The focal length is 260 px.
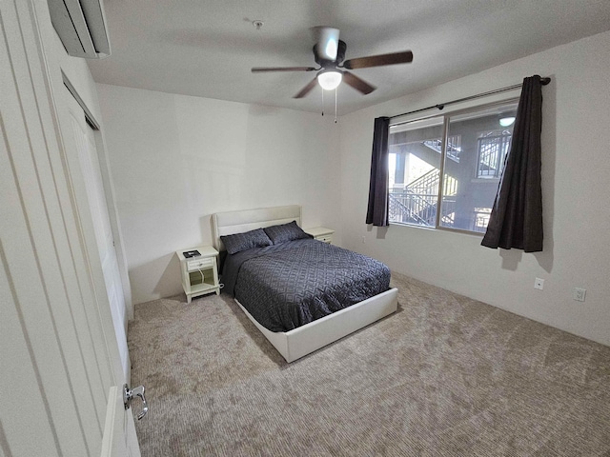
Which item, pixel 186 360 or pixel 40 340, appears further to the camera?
pixel 186 360

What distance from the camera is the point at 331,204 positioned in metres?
4.73

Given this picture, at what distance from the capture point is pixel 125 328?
242 cm

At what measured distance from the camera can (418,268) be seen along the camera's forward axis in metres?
3.64

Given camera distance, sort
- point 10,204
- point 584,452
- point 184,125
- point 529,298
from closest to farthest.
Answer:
1. point 10,204
2. point 584,452
3. point 529,298
4. point 184,125

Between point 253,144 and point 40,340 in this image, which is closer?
point 40,340

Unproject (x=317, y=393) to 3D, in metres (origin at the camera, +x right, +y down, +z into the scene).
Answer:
(0.09, 1.17, 1.82)

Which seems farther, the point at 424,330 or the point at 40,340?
the point at 424,330

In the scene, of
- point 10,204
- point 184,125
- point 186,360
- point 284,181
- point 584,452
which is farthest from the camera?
point 284,181

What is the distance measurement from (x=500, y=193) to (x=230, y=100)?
11.1 feet

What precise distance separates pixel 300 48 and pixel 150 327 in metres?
3.00

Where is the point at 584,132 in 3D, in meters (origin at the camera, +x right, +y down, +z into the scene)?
(2.40, -0.82, 2.21)

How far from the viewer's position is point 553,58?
2.28 m

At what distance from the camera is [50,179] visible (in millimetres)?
521

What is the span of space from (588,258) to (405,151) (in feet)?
7.64

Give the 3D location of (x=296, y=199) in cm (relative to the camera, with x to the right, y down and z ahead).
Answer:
(-14, -49, 429)

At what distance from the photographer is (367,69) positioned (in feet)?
8.39

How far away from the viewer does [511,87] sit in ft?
8.29

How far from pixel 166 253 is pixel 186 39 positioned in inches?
93.0

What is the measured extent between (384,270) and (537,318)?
1.58 metres

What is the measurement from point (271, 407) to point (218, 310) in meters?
1.47

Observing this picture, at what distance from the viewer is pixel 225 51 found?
216 centimetres

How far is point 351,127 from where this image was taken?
14.3 feet
